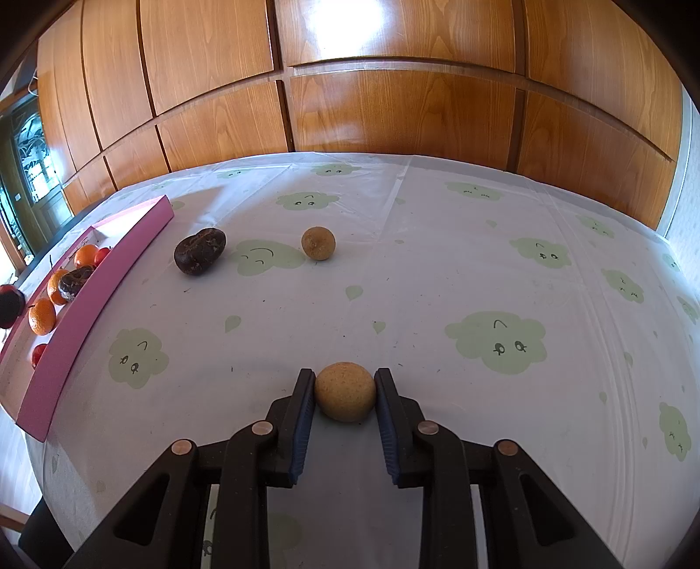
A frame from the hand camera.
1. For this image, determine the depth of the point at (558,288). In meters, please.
About 0.155 meters.
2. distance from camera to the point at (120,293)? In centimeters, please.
About 18.2 centimeters.
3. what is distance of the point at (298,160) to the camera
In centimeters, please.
About 36.4 centimeters.
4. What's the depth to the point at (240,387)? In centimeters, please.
About 12.3 centimeters.
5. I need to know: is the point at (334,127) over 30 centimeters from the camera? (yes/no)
Yes.
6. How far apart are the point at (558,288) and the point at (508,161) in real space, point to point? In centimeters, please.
About 29.1 centimeters.
